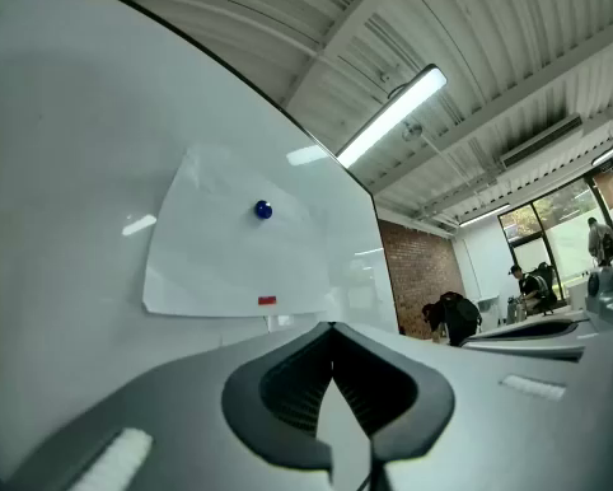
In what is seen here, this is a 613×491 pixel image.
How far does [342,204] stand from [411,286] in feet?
9.261

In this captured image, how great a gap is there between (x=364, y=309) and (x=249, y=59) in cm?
178.4

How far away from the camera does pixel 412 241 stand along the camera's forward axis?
3111 millimetres

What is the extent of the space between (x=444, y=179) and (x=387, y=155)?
3.407 feet

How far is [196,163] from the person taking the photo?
22.2 centimetres

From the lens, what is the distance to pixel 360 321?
40.1 cm

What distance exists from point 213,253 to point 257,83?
1.739 meters

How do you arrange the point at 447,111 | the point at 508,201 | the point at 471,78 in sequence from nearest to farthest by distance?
the point at 471,78 < the point at 447,111 < the point at 508,201

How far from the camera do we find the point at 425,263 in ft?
10.246

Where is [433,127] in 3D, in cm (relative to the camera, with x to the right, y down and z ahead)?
(134.5, -126.1, 157.3)

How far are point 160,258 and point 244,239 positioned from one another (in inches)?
4.15

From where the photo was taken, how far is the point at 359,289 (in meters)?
0.444

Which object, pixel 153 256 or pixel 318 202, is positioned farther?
pixel 318 202

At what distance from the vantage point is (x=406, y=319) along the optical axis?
2506 millimetres

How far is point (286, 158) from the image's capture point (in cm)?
37.7

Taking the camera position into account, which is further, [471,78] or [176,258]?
[471,78]

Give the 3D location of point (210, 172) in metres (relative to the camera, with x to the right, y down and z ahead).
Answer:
(-0.130, -0.095, 0.236)

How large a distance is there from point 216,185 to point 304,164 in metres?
0.243

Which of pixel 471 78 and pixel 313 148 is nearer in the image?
pixel 313 148

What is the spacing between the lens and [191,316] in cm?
17.7

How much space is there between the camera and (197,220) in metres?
0.209

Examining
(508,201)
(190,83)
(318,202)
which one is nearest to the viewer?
(190,83)

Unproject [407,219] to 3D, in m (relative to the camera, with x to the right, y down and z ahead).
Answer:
(1.839, -0.459, 3.183)
